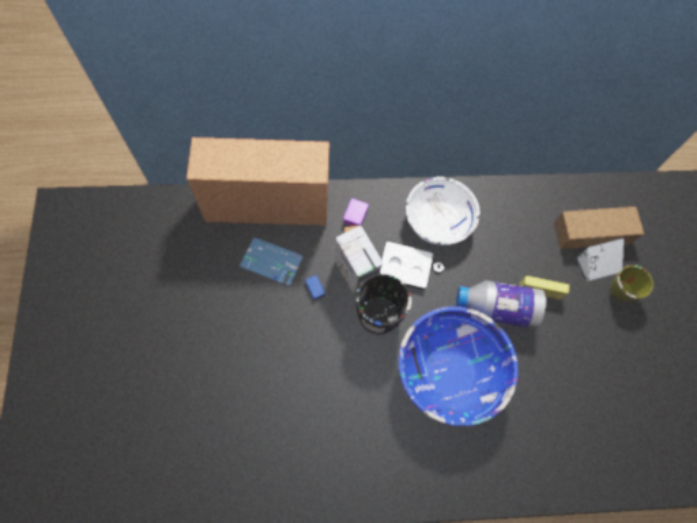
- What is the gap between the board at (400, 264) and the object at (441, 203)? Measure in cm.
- About 1.6 cm
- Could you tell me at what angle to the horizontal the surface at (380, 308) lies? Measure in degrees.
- About 0 degrees
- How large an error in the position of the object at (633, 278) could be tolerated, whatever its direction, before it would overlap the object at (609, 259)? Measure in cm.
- About 1.3 cm
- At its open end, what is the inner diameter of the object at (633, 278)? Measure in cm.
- About 5.0 cm
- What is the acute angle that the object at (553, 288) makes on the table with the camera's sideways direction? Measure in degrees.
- About 12 degrees
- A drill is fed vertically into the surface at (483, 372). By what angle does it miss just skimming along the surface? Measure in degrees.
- About 59 degrees
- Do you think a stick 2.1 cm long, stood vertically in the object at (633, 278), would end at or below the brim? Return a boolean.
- True
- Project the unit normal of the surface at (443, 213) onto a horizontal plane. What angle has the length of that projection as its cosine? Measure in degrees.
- About 90 degrees
